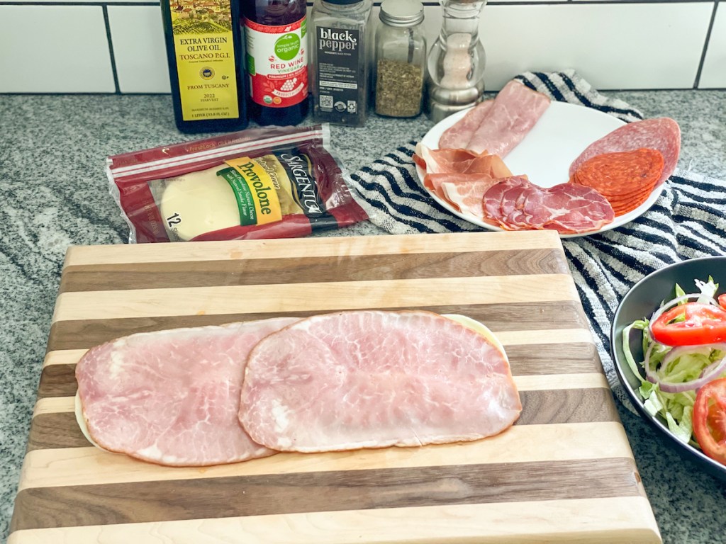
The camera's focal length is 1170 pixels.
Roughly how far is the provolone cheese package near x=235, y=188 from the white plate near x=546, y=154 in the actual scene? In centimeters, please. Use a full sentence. Between the provolone cheese package near x=235, y=188 and the white plate near x=546, y=154, the distance is 27.9 cm.
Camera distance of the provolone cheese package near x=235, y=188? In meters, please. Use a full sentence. The provolone cheese package near x=235, y=188 is at a depth of 0.946 m.
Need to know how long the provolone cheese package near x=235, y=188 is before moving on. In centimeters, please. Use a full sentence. At full length, the provolone cheese package near x=235, y=188 measures close to 18.9 cm.
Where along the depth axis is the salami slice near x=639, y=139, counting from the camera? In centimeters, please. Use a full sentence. The salami slice near x=639, y=139 has a depth from the camera of 100.1 cm.
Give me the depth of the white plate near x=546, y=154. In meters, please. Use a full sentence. In camera coordinates, the white plate near x=546, y=154 has a depth of 1.026 m.
